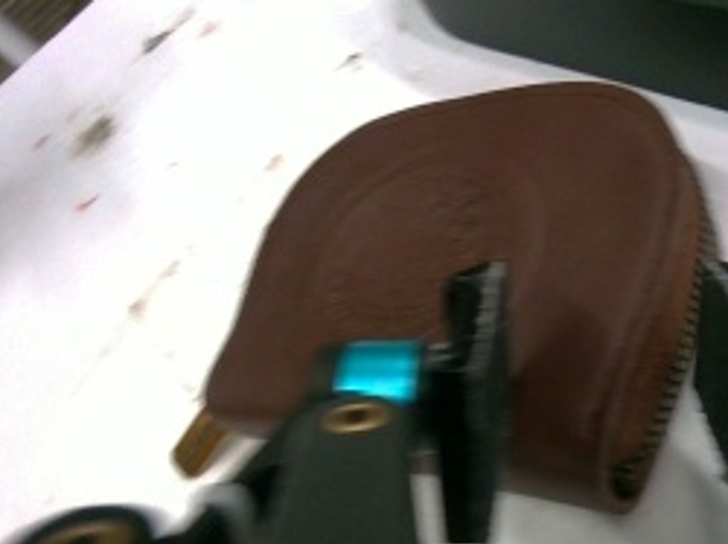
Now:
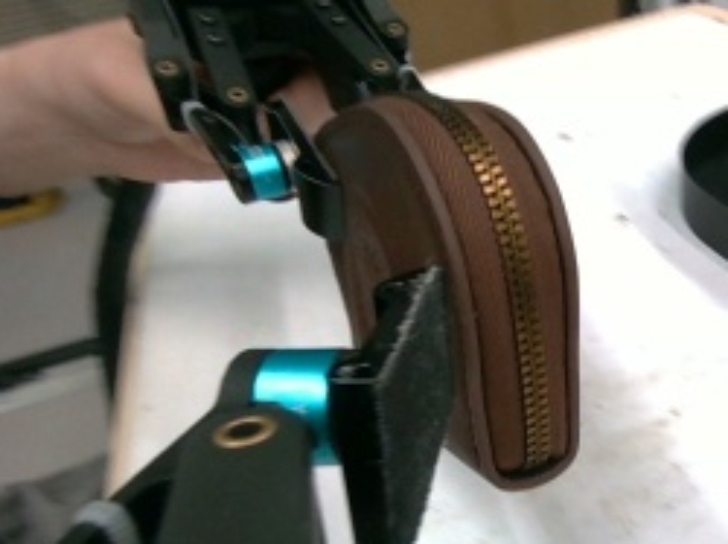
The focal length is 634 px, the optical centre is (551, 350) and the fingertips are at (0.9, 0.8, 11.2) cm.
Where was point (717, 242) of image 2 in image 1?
[486, 34]
